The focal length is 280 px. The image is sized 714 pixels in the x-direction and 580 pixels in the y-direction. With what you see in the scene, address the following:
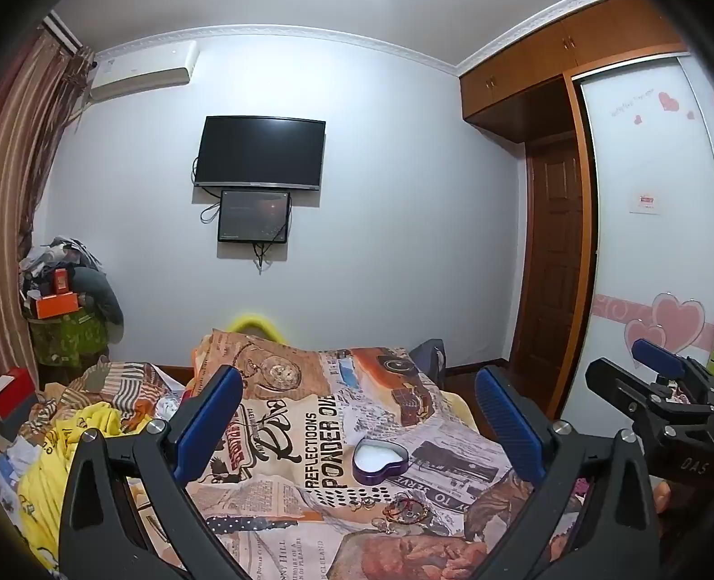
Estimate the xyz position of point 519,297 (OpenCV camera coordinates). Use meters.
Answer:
(1.397, 0.065, 2.101)

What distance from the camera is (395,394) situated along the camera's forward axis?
31.68 inches

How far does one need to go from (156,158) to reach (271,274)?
3.513ft

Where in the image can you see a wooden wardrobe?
(561,57)

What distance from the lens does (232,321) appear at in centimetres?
153.2

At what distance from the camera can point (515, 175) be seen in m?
2.01

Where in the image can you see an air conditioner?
[141,72]

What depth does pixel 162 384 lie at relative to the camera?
835 mm

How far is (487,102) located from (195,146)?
1948 mm

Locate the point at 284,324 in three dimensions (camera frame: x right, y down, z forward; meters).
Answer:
(-0.441, 0.206, 1.632)

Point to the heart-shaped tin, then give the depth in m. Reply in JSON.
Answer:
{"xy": [381, 460], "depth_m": 0.425}

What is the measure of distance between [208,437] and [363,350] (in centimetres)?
102.5

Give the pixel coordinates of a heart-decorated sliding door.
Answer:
(651, 223)

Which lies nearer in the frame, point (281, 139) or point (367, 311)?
point (281, 139)

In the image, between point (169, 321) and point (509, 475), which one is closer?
point (509, 475)

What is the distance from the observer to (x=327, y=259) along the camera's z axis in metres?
1.65

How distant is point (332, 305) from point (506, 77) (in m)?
1.94

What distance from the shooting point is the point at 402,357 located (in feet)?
3.39

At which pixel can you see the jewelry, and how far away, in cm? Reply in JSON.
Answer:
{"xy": [398, 511], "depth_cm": 31.6}

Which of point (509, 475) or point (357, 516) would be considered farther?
point (509, 475)

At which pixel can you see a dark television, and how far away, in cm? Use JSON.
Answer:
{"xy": [261, 151], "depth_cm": 135.8}

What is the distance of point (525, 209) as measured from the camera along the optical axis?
200.7cm

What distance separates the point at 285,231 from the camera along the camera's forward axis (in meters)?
1.48
